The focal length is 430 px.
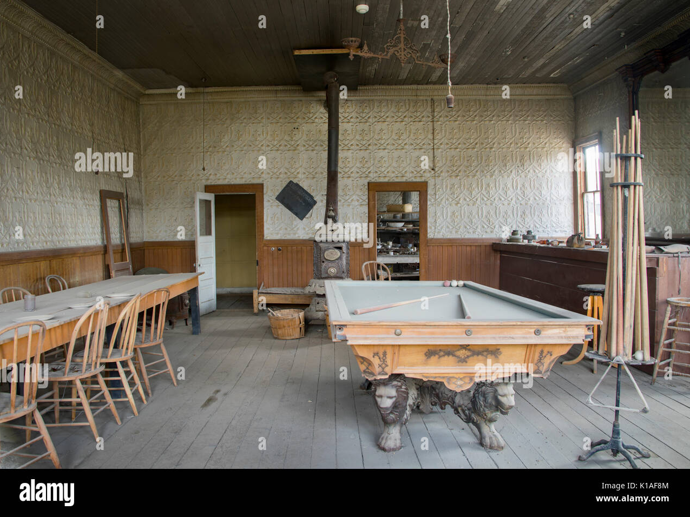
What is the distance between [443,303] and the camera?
3584 mm

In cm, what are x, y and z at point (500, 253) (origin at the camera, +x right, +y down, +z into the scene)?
(287, -8, 795)

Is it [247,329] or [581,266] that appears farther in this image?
[247,329]

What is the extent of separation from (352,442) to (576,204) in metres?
6.88

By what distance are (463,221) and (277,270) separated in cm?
363

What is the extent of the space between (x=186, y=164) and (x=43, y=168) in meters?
2.92

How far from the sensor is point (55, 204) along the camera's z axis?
5.56 meters

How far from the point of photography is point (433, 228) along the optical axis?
26.5 feet

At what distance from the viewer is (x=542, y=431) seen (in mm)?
3104

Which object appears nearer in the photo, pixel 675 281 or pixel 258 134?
pixel 675 281

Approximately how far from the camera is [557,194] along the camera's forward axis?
802cm

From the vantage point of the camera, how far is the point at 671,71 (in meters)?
5.96

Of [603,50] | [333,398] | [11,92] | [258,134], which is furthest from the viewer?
[258,134]

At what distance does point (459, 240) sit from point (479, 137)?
1953 mm

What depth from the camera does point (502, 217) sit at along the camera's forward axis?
808 cm

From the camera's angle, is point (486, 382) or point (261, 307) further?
point (261, 307)

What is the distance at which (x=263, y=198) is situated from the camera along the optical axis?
809cm

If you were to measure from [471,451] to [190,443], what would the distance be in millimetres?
1893

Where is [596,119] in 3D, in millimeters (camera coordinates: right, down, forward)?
(4275, -2372, 7356)

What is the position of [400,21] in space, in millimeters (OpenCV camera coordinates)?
(599, -2551, 4642)

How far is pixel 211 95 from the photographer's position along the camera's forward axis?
8058 mm

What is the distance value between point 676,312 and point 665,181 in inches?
129

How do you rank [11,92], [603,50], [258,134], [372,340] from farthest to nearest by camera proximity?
[258,134]
[603,50]
[11,92]
[372,340]
